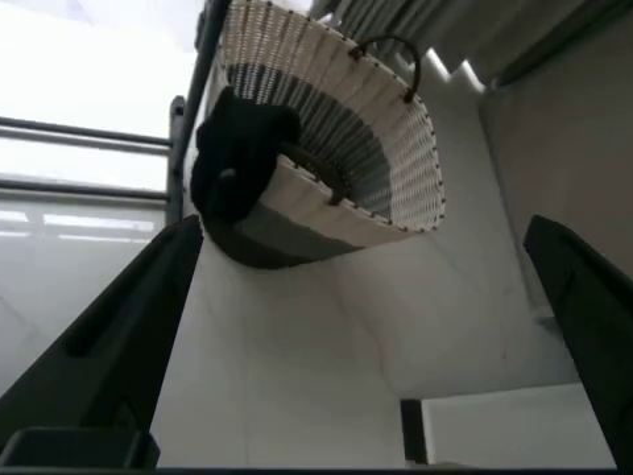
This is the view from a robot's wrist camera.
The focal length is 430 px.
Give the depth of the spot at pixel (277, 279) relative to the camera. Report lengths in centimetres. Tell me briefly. Around 108.9 cm.
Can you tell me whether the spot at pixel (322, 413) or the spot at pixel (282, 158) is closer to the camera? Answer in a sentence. The spot at pixel (282, 158) is closer.
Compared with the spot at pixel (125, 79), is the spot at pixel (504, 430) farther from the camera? no
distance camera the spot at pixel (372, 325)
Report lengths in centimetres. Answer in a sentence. I'd say 115.5 cm.
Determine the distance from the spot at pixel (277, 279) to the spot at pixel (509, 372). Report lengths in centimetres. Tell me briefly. Straight line: 77.7 cm.
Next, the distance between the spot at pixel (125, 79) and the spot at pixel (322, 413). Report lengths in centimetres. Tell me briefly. Approximately 95.4 cm.
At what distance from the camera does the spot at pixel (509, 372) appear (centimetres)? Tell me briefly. Close to 128.7 cm.
